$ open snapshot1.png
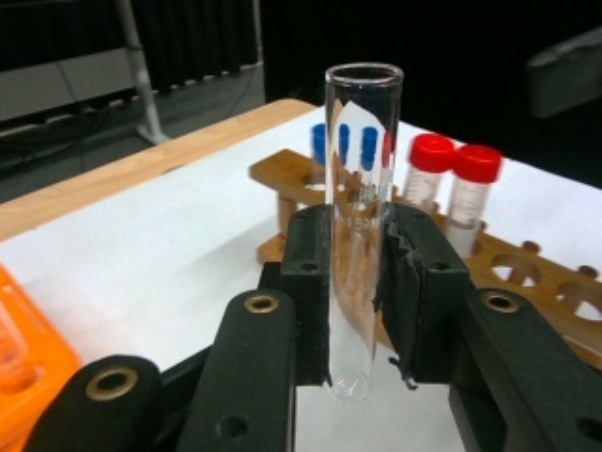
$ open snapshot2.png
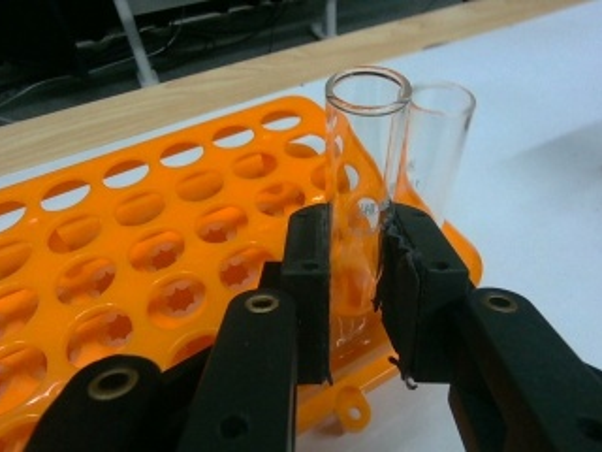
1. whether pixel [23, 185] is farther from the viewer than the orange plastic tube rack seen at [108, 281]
yes
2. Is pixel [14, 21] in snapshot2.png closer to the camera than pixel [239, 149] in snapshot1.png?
no
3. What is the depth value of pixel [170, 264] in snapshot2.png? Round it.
approx. 14 cm
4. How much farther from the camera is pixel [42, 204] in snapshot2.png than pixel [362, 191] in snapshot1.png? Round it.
8 cm
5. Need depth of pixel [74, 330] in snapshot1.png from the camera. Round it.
approx. 27 cm
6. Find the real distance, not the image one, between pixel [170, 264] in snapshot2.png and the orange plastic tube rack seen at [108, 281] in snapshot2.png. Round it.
approx. 2 cm
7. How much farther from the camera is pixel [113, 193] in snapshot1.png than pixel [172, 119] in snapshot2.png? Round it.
12 cm
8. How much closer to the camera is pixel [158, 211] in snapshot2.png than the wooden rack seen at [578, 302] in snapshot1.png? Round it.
3 cm
